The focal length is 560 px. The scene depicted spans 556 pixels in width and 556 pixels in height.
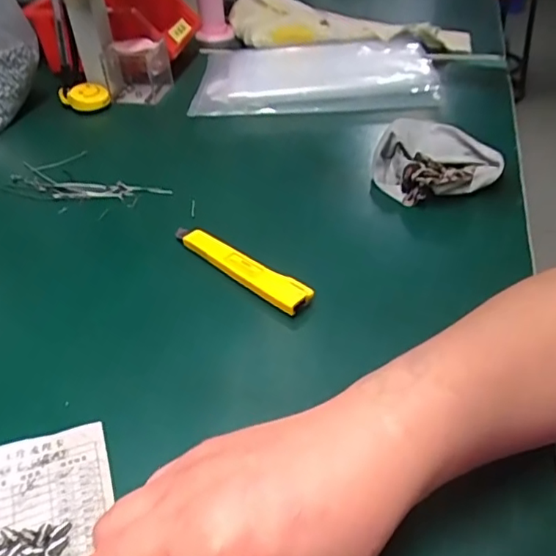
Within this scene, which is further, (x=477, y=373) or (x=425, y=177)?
(x=425, y=177)

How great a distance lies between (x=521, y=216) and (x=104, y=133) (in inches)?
18.03

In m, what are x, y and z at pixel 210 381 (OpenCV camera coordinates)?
(-0.049, 0.075, 0.405)

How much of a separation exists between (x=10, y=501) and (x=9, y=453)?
0.083ft

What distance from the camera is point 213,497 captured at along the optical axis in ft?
0.62

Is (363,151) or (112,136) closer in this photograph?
(363,151)

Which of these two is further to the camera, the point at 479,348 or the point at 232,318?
the point at 232,318

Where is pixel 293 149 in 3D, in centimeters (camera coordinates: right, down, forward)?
(1.5, -12.6, 54.5)

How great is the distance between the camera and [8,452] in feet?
0.93

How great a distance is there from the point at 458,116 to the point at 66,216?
16.03 inches

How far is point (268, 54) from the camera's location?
0.68m

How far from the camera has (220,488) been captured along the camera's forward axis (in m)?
0.19

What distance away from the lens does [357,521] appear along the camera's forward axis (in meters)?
0.19

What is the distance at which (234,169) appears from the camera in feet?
1.95

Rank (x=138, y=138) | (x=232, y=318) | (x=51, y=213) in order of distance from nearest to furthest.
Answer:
(x=232, y=318) < (x=51, y=213) < (x=138, y=138)

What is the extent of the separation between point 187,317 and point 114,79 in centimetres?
35.8

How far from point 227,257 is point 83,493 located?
0.18 m

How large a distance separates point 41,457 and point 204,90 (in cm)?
47.3

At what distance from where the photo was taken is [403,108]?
1.886 ft

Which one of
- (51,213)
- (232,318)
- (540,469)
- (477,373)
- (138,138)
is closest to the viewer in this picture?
(477,373)

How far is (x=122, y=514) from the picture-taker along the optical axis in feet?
0.68

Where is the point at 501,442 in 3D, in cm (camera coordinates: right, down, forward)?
(9.5, 7.0, 23.7)

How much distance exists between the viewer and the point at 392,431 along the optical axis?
21.1cm
